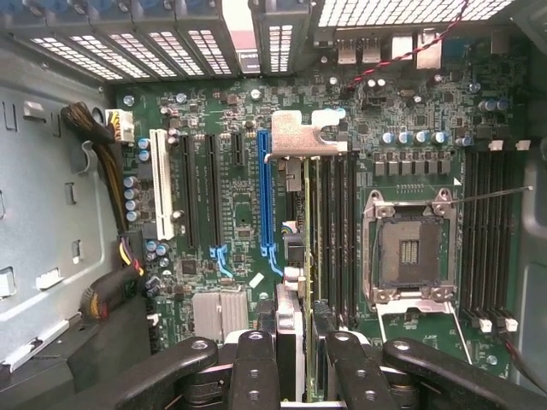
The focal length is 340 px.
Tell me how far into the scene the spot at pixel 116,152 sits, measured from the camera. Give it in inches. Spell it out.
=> ten inches
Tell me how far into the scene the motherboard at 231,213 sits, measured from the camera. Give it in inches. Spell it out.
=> eleven inches
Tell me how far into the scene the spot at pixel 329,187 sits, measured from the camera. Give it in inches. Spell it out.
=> eleven inches
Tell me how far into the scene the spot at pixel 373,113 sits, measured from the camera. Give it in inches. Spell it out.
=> ten inches
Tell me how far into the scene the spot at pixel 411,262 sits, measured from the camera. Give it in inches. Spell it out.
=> eleven inches
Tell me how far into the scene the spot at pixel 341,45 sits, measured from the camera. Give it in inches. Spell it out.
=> ten inches
